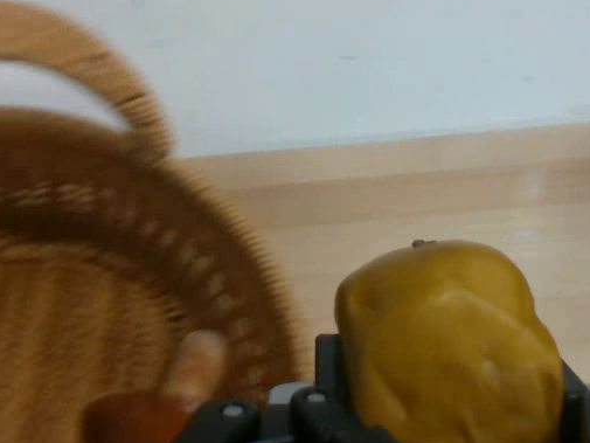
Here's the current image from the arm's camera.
Find the depth of point x=134, y=180. [mm]
313 millimeters
How far from the camera would you say the yellow fruit located at x=449, y=359 is? [mm]
137 millimeters
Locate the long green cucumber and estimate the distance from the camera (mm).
I can't answer that: there isn't a long green cucumber in the photo.
What distance separates point x=265, y=120 from point x=292, y=56? [mm]
41 millimeters
